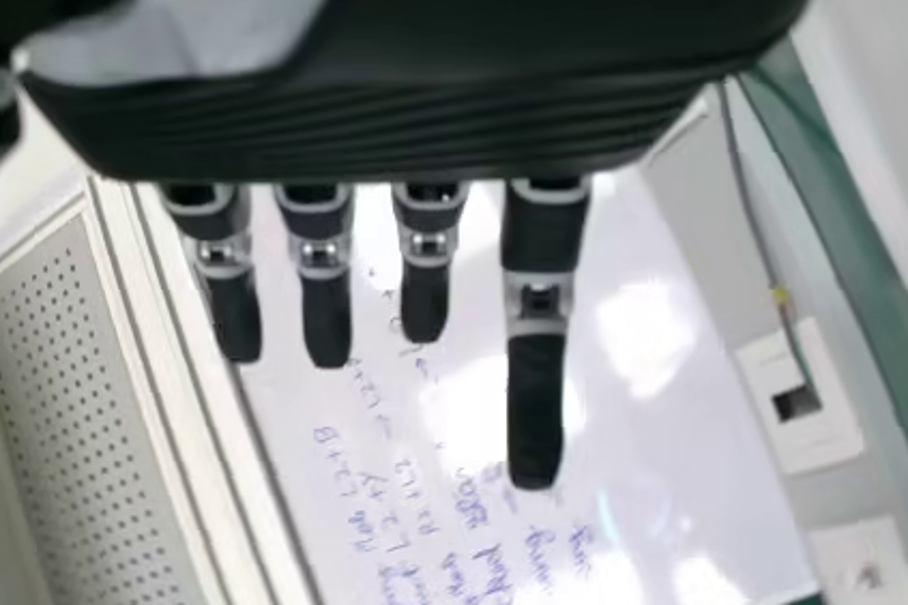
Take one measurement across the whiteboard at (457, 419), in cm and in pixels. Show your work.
Actual span: about 32.8 cm
Edges: (280, 485), (713, 326)
Span in the image = sqrt((713 - 280)^2 + (485 - 326)^2) = 461 px
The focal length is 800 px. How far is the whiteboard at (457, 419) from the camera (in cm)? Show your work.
Depth = focal length * actual span / span in the image = 800 * 32.8 / 461 = 56.9 cm
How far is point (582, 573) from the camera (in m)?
0.517
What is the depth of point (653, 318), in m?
0.494
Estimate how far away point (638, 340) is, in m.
0.499
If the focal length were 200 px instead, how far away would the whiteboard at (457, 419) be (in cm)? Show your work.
Depth = focal length * actual span / span in the image = 200 * 32.8 / 461 = 14.2 cm
